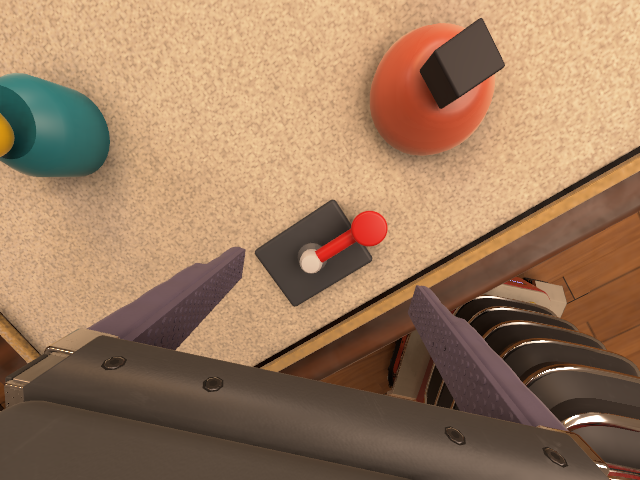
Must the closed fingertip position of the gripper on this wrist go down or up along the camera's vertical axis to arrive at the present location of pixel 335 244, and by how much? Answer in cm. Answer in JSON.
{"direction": "up", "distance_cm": 2.6}

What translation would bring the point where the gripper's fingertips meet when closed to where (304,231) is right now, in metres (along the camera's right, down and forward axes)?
(-0.024, -0.041, 0.120)

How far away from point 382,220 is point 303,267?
10.0cm

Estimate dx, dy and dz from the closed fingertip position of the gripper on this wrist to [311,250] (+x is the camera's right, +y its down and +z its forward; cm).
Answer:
(-1.5, -1.9, 10.6)

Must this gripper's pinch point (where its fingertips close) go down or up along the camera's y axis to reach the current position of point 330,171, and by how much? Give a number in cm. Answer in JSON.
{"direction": "up", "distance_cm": 11.0}

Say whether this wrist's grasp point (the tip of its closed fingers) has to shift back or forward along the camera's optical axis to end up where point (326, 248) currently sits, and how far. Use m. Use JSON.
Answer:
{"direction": "forward", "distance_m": 0.096}

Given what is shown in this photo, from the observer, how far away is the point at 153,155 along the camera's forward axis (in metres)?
0.323

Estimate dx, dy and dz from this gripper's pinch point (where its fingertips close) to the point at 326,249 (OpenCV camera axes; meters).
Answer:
(0.001, -0.021, 0.095)

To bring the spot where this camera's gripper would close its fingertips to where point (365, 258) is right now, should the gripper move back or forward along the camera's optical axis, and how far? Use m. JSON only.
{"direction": "forward", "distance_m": 0.123}

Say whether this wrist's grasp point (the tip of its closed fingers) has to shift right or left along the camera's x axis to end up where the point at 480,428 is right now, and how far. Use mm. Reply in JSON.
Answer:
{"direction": "right", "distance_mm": 34}

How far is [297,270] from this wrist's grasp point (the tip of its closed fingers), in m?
0.136

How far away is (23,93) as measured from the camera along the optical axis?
254mm

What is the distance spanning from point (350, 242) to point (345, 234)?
10mm

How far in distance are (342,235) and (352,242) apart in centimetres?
1.3

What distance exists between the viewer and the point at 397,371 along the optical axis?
118.9 cm

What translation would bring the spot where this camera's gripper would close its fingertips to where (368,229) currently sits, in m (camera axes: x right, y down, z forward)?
(0.044, -0.042, 0.077)

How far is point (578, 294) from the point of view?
1126mm

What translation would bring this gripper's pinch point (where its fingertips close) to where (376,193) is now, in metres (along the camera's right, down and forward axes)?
(0.060, -0.085, 0.112)

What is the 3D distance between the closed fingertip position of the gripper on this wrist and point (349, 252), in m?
0.127

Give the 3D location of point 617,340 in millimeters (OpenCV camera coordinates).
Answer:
(1263, 427, 1161)
